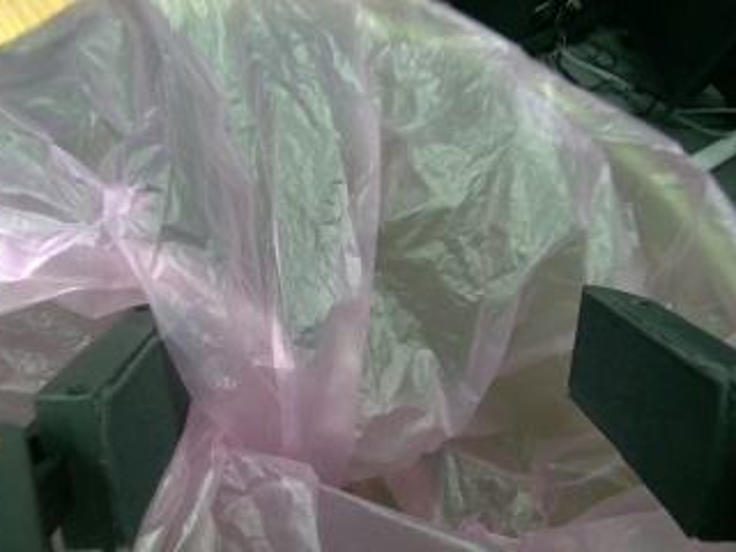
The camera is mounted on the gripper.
Give me the range from the camera to the bag at (316, 346). Round it. Reply in plain English. The range from the camera to the bag at (316, 346) is 11 centimetres.
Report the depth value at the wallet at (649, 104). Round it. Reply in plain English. No wallet in view, so I can't say.
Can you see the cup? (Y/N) N
